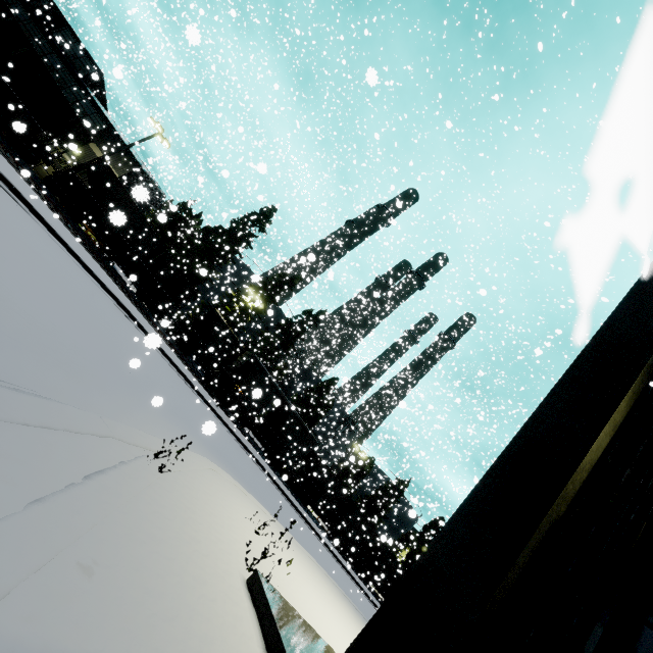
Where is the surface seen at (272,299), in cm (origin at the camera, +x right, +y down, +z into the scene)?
(-645, -326, 3934)

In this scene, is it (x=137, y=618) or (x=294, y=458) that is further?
(x=294, y=458)

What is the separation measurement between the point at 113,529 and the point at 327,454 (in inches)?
2079

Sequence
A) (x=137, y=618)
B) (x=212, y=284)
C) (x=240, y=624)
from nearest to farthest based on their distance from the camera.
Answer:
(x=137, y=618)
(x=240, y=624)
(x=212, y=284)

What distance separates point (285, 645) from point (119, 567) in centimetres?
221

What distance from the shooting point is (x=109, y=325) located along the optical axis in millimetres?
10281

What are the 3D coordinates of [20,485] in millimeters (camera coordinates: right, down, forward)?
(-1861, 966, 1988)

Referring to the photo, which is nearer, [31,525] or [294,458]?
[31,525]

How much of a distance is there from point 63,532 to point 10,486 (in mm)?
416

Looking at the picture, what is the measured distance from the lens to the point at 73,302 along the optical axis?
26.7 ft

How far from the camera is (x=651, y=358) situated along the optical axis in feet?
12.2

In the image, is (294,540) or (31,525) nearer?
(31,525)

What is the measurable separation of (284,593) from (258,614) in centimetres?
208

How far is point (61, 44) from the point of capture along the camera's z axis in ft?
100

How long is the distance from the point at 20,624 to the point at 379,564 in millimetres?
43610

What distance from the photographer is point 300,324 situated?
42156 mm

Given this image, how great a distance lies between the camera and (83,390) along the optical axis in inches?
187

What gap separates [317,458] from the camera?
33.4 metres

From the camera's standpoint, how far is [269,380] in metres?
29.5

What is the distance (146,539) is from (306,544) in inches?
609

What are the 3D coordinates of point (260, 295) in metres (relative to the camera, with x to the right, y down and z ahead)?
(-7.70, -3.64, 38.22)

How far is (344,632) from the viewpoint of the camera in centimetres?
792

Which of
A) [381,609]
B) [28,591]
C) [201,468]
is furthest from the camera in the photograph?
[201,468]
